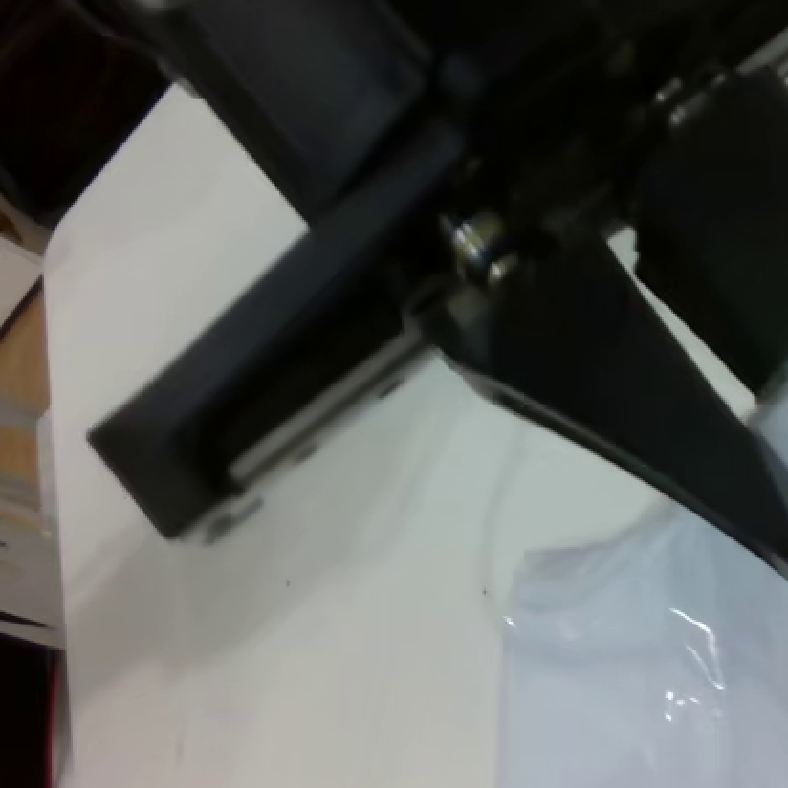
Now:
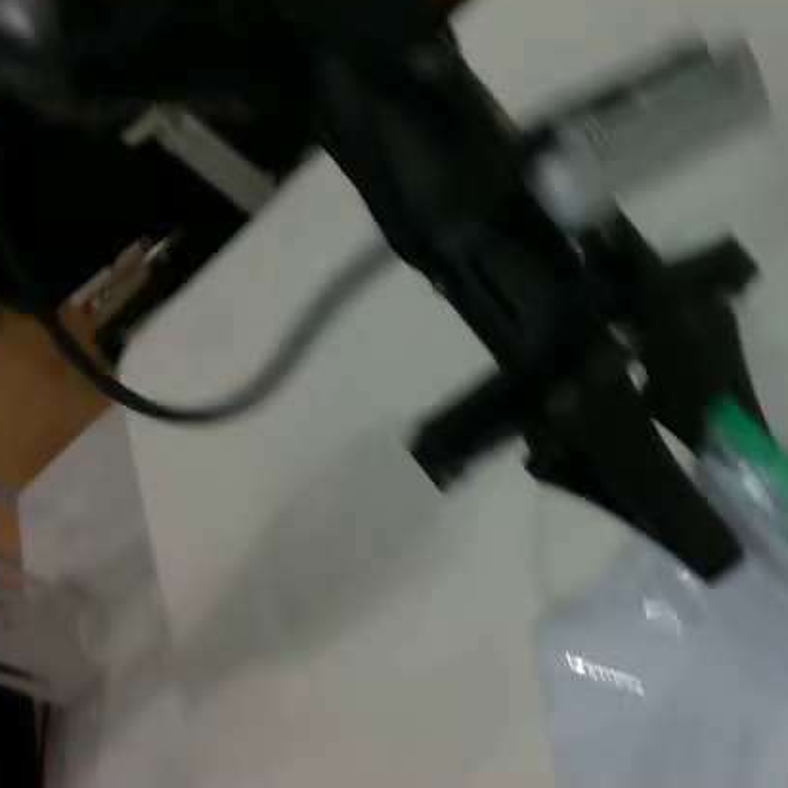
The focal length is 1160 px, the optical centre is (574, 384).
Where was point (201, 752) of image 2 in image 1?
[80, 754]
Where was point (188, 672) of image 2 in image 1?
[74, 640]
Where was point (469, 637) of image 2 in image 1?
[413, 597]
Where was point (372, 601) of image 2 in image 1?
[290, 542]
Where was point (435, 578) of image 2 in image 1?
[371, 508]
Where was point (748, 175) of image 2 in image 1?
out of view
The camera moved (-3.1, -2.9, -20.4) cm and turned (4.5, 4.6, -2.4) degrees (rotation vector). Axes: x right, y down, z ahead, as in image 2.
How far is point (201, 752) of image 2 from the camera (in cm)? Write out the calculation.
Match in image 1: (80, 754)
Lens distortion: small
With the camera's turn undone = (80, 754) rotated by (-4.5, -4.6, 2.4) degrees = (-69, 850)
Disparity in x = -69 - 201 = -270 px
Pixels from centre = -69 - 574 = -643 px
Depth = (focal length * move right - pixels from centre * move ahead) / disparity = (1160 * (-3.1) - (-643) * (-20.4)) / (-270) = (-3596 - 13117.2) / (-270) = -16713.2 / (-270) = 61.9 cm
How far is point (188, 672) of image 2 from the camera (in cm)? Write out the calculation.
Match in image 1: (74, 640)
Lens distortion: small
With the camera's turn undone = (74, 640) rotated by (-4.5, -4.6, 2.4) degrees = (-66, 725)
Disparity in x = -66 - 188 = -254 px
Pixels from centre = -66 - 574 = -640 px
Depth = (focal length * move right - pixels from centre * move ahead) / disparity = (1160 * (-3.1) - (-640) * (-20.4)) / (-254) = (-3596 - 13056) / (-254) = -16652 / (-254) = 65.6 cm
